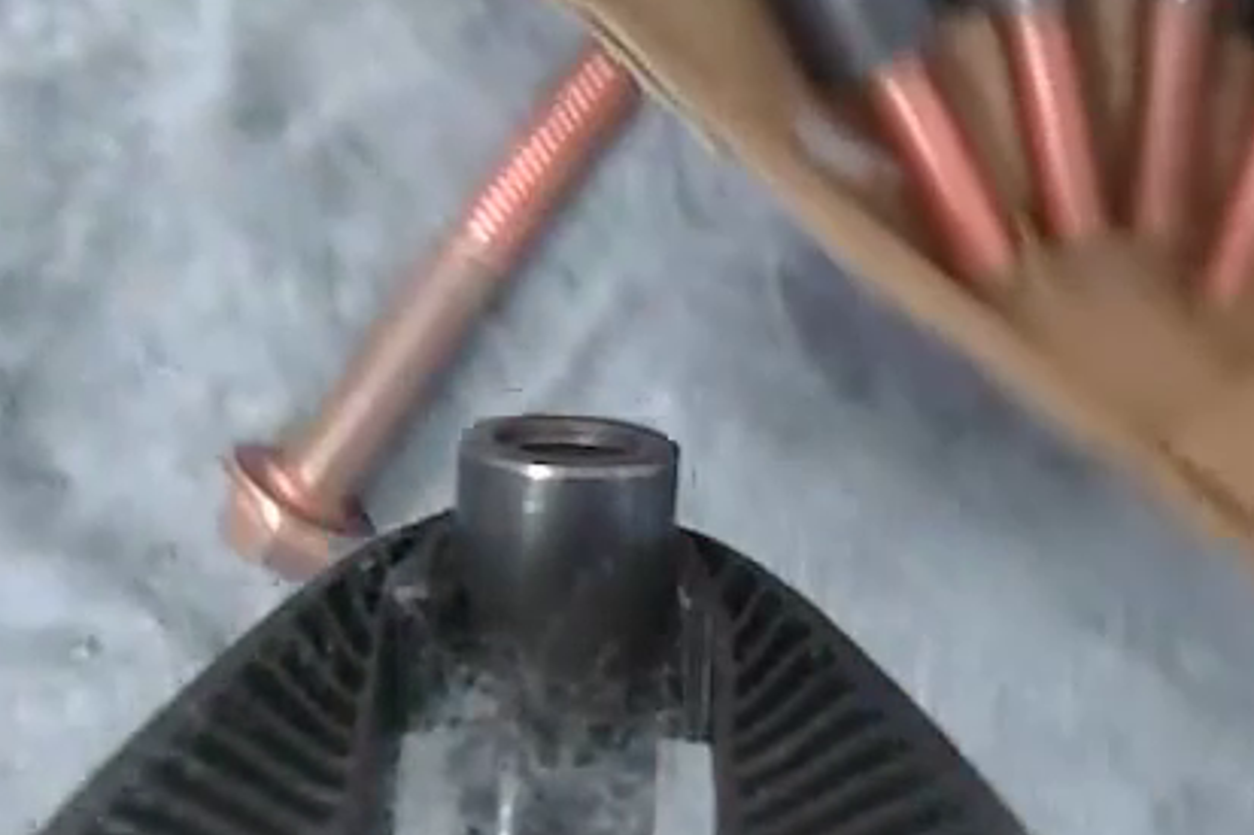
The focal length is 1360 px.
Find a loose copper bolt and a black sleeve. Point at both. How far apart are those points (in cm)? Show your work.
Loose copper bolt: pixel (447, 311), depth ≈ 17.3 cm
Black sleeve: pixel (557, 660), depth ≈ 11.0 cm
Offset in the image plane ≈ 3.5 cm
Depth offset = 17.3 - 11.0 = 6.3 cm
Total distance = sqrt(offset in the image plane^2 + depth offset^2) = sqrt(3.5^2 + 6.3^2) = 7.2 cm
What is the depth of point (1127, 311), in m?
0.176
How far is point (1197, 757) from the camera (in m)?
0.186
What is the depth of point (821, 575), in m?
0.183
